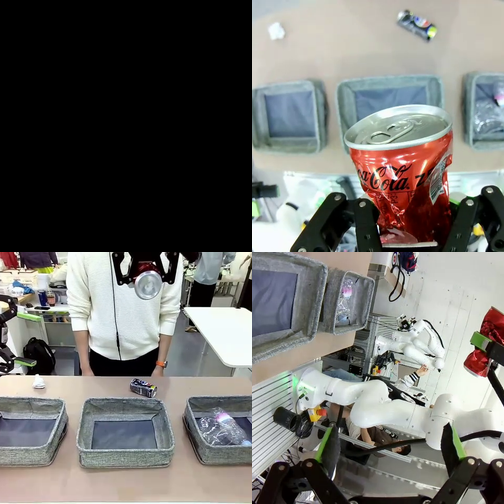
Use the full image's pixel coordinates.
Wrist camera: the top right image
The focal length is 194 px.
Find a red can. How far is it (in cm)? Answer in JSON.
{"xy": [403, 174], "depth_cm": 9.8}
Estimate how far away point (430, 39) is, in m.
0.49
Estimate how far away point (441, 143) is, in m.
0.10
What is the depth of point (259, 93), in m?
0.55
